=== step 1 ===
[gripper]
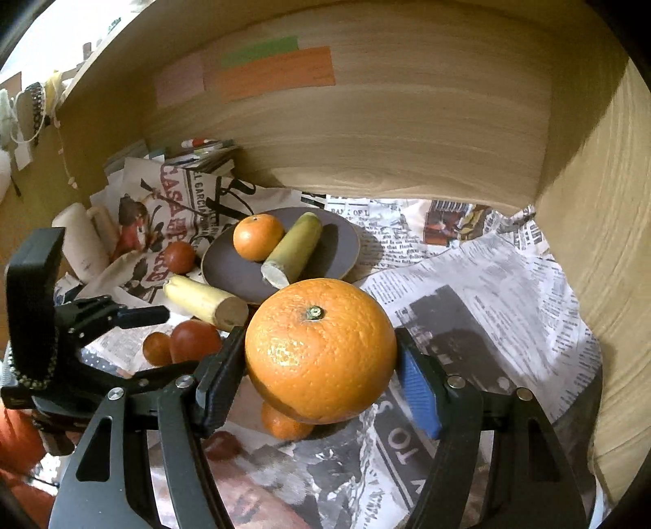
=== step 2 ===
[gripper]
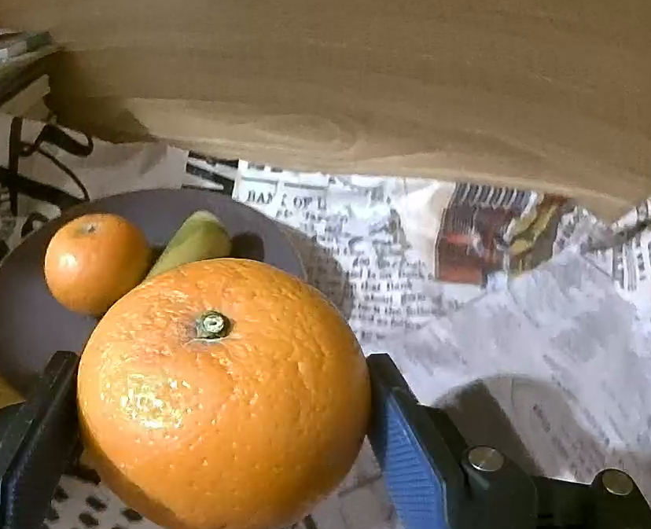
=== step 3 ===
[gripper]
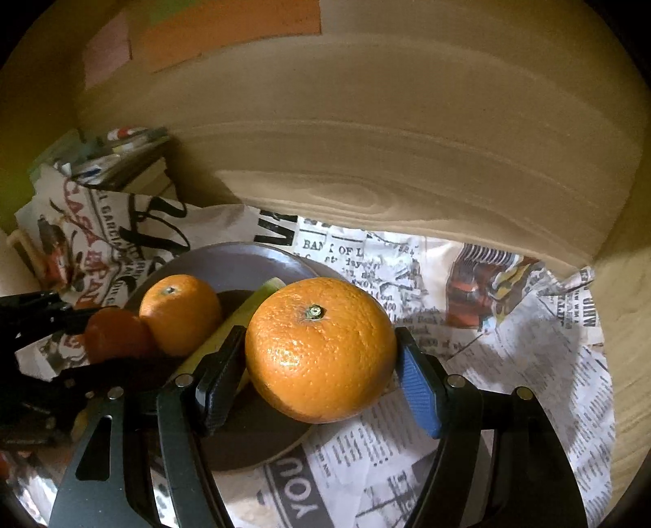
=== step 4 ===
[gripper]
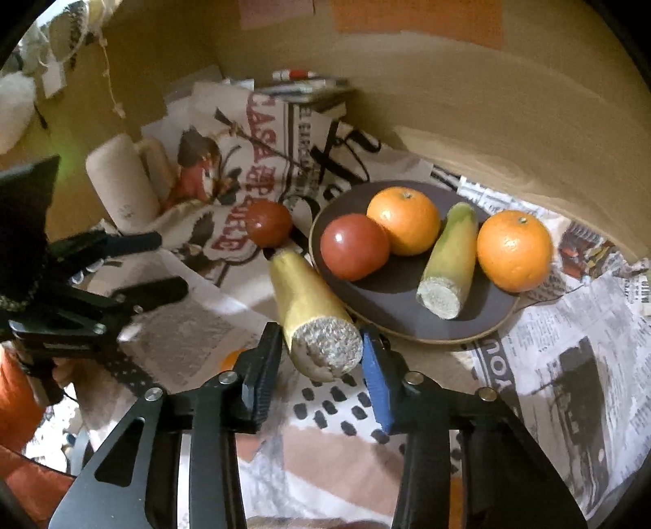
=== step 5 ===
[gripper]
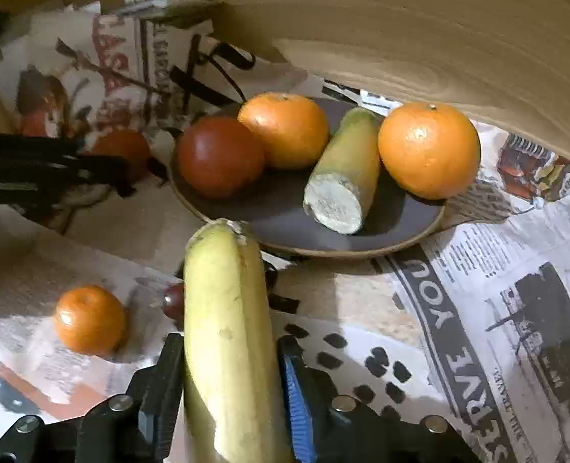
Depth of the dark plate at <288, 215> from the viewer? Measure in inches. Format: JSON {"result_in": 7.2}
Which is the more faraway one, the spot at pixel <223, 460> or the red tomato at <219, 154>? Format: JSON {"result": "red tomato at <219, 154>"}
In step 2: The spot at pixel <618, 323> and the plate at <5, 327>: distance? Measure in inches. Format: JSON {"result_in": 15.4}
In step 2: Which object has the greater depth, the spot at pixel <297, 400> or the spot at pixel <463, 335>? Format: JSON {"result": "spot at pixel <463, 335>"}
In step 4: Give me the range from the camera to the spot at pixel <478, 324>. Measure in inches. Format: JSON {"result_in": 5.8}
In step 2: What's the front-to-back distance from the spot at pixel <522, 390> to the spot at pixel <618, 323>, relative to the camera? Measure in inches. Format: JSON {"result_in": 1.9}
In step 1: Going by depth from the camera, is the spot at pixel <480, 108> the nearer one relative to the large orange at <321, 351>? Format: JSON {"result": false}
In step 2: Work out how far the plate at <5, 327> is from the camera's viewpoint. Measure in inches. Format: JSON {"result_in": 9.0}
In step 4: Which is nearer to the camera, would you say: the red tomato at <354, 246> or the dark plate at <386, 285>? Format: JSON {"result": "red tomato"}
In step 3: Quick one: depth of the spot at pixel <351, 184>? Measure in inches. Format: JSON {"result_in": 8.4}
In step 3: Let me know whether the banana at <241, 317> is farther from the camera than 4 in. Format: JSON {"result": true}
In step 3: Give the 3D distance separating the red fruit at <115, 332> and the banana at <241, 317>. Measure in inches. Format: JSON {"result_in": 3.2}
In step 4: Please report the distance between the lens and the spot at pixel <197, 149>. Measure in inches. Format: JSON {"result_in": 11.3}
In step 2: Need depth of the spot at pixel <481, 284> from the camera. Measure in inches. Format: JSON {"result_in": 12.5}
